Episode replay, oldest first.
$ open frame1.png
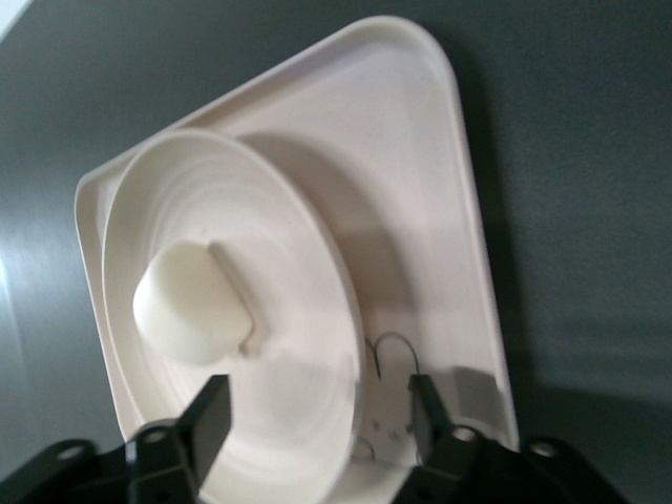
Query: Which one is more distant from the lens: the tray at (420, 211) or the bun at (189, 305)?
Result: bun
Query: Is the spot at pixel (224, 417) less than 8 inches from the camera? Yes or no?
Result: yes
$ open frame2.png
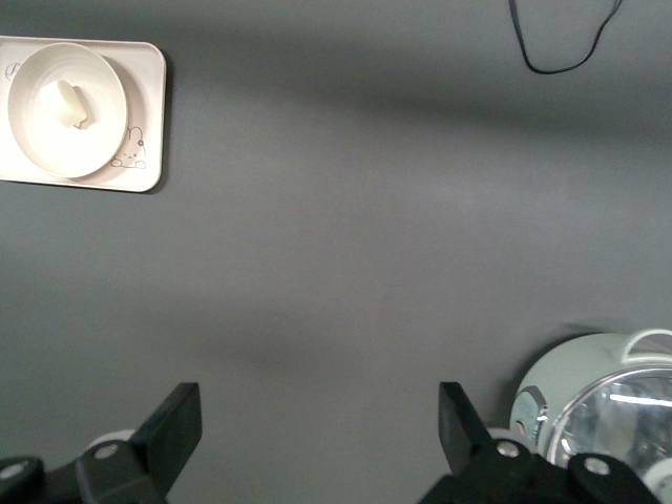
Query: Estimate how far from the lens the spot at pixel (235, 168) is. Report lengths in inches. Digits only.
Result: 24
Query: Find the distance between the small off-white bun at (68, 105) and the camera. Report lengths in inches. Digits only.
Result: 24
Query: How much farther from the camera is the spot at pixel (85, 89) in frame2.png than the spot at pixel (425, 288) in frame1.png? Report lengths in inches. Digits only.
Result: 18
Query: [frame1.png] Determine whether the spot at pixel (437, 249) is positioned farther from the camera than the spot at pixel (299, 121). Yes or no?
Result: no
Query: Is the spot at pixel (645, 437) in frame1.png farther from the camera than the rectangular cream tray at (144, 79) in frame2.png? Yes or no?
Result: no
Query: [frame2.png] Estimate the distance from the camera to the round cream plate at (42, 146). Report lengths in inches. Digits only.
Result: 25
